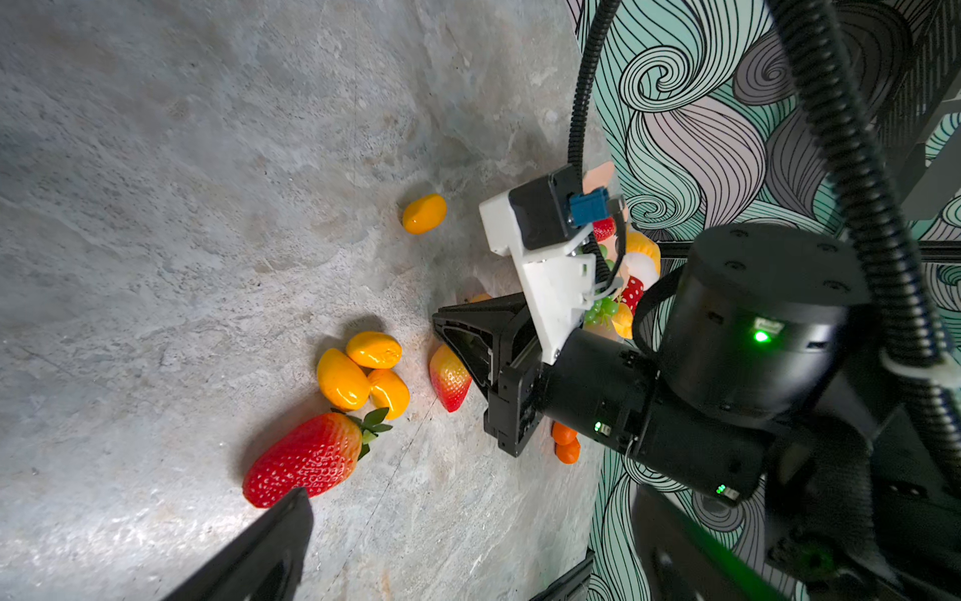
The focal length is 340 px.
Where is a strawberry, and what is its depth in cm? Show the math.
Position in the image: (312, 460)
Edges: (300, 425), (335, 485)
Size in the image = √((335 - 300)² + (485 - 425)²) = 69 px
Physical size ≈ 3.6 cm
Depth = focal length × physical size / size in the image = 340 × 3.6 / 69 = 17.7 cm
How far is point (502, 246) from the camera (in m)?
0.176
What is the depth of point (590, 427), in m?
0.195
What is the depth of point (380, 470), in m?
0.251
